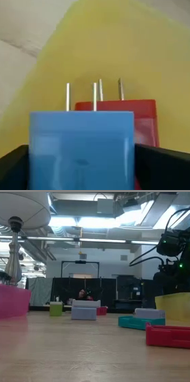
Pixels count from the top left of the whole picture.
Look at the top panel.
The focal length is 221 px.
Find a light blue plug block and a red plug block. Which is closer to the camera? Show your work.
Light blue plug block: at (80, 165), depth ≈ 8.9 cm
Red plug block: at (146, 121), depth ≈ 11.4 cm
Depths: 8.9 < 11.4
Closer to the camera: light blue plug block
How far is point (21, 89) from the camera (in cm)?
15.4
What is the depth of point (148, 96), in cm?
15.2
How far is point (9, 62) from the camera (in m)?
0.16
